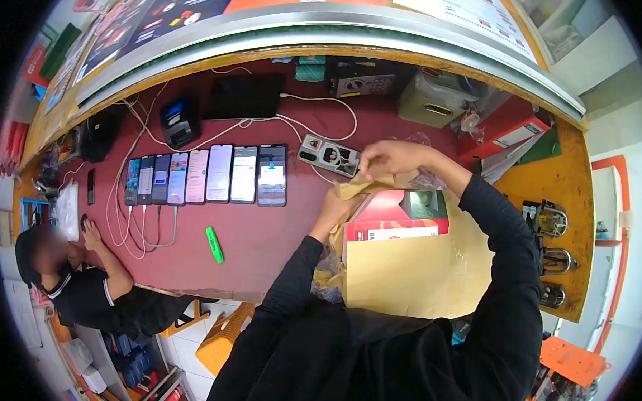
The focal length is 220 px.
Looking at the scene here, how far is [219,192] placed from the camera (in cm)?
57.2

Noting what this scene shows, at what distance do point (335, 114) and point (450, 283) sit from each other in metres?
0.539

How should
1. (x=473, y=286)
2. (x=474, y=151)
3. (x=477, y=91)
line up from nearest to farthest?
(x=473, y=286) → (x=477, y=91) → (x=474, y=151)

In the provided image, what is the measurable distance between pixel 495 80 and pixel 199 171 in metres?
0.699

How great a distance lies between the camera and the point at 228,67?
550 mm

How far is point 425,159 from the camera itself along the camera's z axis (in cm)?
32.3

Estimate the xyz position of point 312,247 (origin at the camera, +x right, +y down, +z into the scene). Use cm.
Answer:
(-1.8, 9.3, 43.5)

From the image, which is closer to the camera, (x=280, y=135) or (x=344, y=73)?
(x=344, y=73)

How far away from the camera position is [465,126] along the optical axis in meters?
0.485

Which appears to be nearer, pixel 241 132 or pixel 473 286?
pixel 473 286

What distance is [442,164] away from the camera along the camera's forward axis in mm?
314

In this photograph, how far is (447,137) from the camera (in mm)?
593

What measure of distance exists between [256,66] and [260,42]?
49.2 centimetres

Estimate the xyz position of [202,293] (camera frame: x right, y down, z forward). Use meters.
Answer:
(-0.359, 0.277, 0.553)

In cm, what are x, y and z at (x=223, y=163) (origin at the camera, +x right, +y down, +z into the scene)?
(-27.7, -10.5, 57.9)

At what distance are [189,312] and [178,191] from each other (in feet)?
3.195

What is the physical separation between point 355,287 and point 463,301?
0.819 feet

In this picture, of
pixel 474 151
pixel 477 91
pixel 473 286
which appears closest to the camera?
pixel 473 286

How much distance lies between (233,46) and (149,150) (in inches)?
23.44

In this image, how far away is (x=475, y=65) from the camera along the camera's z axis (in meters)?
0.186

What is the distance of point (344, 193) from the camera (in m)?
0.429

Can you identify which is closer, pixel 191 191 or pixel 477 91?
pixel 477 91

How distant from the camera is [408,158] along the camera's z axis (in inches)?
13.16
